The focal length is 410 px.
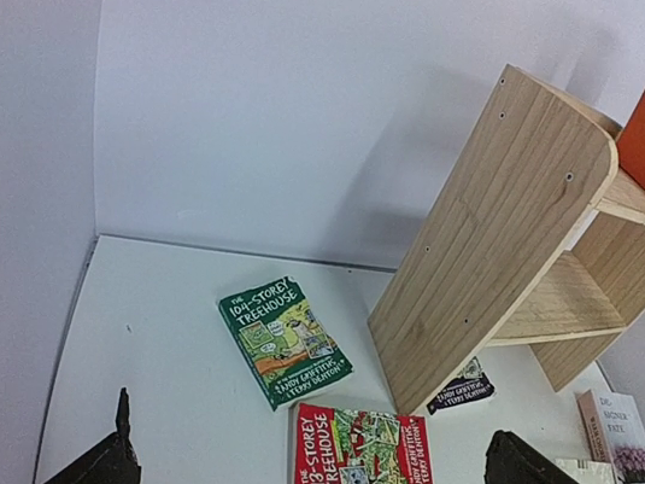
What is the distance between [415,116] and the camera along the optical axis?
651 millimetres

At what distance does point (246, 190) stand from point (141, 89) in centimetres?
24.5

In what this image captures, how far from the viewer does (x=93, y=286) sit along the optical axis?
58.2 cm

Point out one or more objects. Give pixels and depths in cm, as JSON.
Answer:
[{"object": "green paperback", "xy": [285, 342], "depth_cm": 59.7}]

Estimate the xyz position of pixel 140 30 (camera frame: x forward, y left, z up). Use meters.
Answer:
(0.480, 0.251, 0.294)

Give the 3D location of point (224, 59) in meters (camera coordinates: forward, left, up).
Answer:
(0.537, 0.138, 0.260)

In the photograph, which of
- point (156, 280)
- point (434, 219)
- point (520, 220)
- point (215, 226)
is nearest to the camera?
point (520, 220)

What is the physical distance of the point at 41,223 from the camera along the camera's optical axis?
0.396m

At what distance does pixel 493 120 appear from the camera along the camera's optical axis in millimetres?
450

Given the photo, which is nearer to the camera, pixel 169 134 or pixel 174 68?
pixel 174 68

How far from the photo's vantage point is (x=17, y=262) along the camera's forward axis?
1.101ft

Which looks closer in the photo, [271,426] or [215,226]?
[271,426]

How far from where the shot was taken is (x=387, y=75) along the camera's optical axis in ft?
1.954

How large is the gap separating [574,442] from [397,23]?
801 mm

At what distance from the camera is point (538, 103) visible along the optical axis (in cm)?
38.2

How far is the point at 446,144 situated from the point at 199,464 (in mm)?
635

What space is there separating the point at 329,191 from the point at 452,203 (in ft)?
0.849

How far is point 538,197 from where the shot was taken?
1.251 feet
